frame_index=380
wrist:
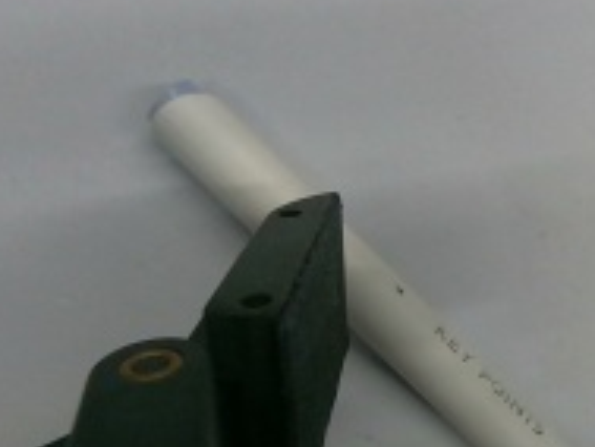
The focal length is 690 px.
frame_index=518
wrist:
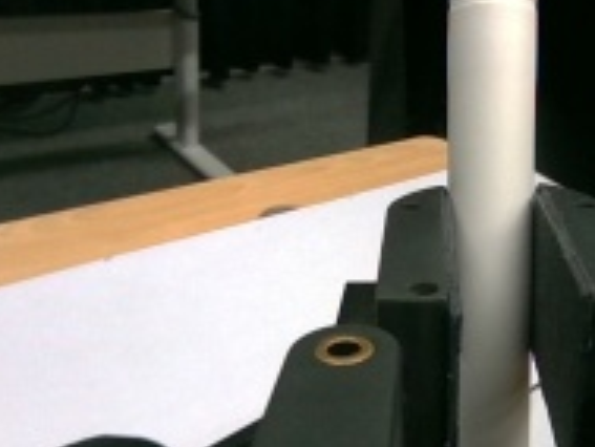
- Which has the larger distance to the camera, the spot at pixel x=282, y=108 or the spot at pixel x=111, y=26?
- The spot at pixel x=282, y=108.
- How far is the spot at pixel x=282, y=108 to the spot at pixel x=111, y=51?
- Around 0.712 m.
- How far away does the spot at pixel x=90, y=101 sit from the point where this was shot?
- Around 2.374 m.
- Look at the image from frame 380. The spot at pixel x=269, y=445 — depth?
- Around 0.076 m.
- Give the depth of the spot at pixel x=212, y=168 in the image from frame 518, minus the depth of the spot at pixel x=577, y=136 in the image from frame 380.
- 1.805 m.
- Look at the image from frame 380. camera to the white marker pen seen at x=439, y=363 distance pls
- Around 0.127 m.
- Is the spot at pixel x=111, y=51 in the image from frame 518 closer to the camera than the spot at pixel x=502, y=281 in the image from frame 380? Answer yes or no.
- No.
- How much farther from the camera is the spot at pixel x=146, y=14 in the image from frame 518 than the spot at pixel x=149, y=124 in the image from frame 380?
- 1.732 m.
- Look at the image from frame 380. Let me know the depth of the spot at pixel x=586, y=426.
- Around 0.131 m.
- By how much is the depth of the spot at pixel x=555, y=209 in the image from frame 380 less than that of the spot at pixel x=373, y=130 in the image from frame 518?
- 1.547 m.
